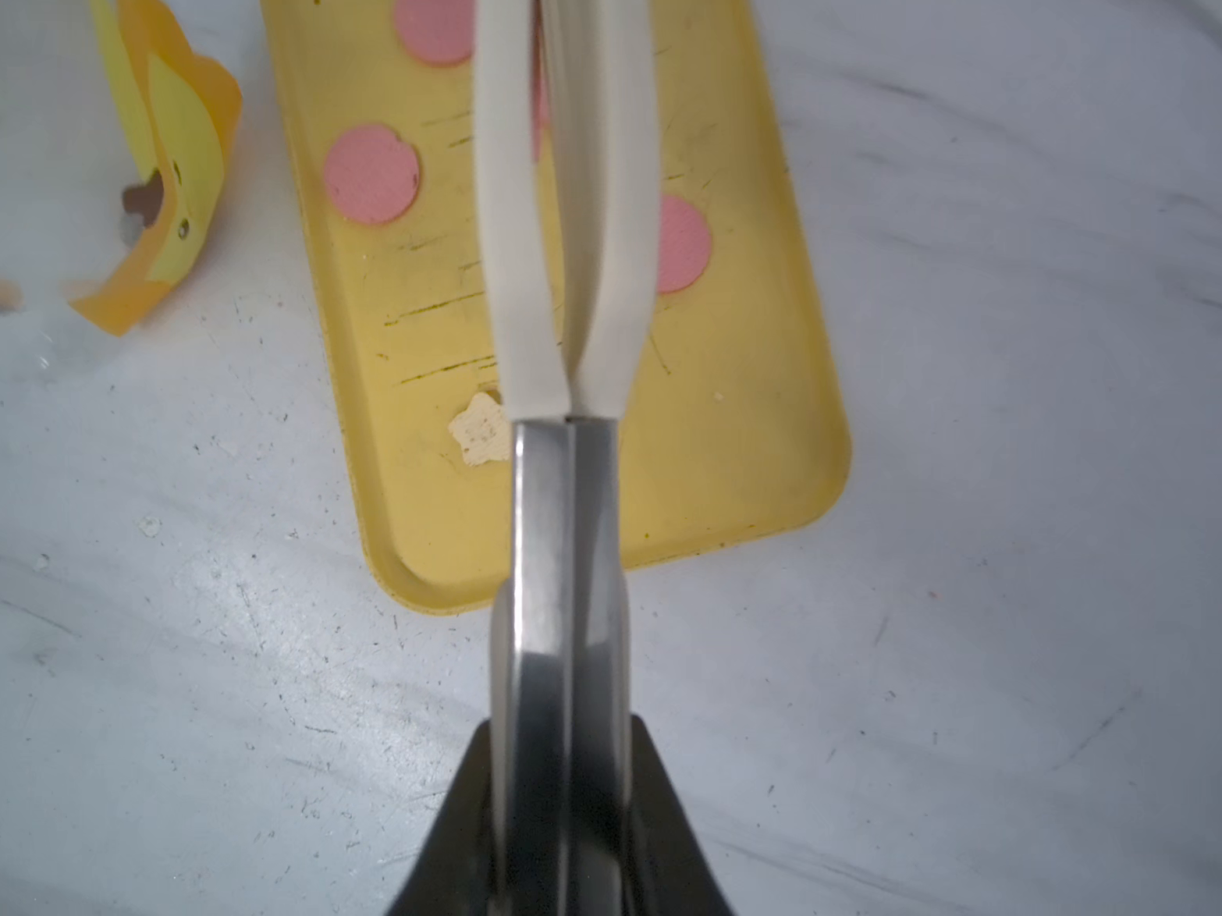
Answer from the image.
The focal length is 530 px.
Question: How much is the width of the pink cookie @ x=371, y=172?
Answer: 4.4 centimetres

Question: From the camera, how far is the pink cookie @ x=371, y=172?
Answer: 23.8 centimetres

